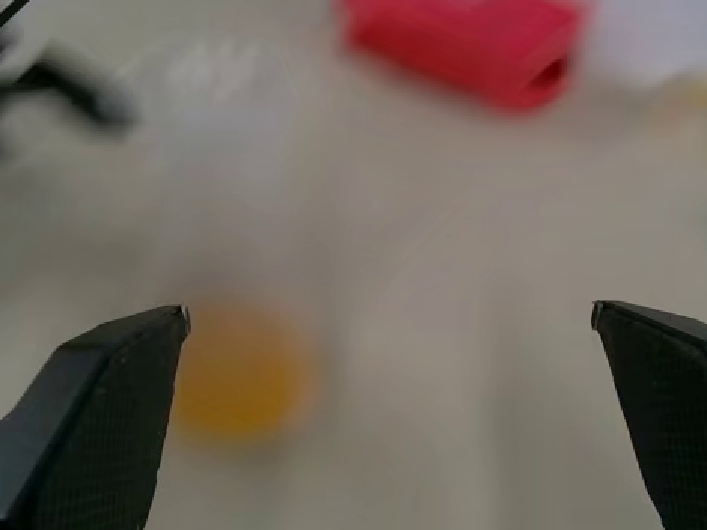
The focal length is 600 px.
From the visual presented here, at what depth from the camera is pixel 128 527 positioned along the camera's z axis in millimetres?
74

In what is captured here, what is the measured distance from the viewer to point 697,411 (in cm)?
7.2

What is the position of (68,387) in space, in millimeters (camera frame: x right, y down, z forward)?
(-32, 14, 68)

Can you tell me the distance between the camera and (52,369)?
7.2cm

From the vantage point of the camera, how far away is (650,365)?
0.08 meters

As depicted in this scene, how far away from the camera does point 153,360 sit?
0.09m

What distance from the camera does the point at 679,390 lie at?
0.08m

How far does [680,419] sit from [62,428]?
74 mm

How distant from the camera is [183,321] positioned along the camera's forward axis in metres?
0.10

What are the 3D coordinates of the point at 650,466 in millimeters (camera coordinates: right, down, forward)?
(42, 29, 83)

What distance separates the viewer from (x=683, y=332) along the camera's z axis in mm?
78

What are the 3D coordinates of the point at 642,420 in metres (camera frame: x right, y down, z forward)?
(0.042, 0.023, 0.085)

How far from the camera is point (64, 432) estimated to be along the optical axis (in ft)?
0.20
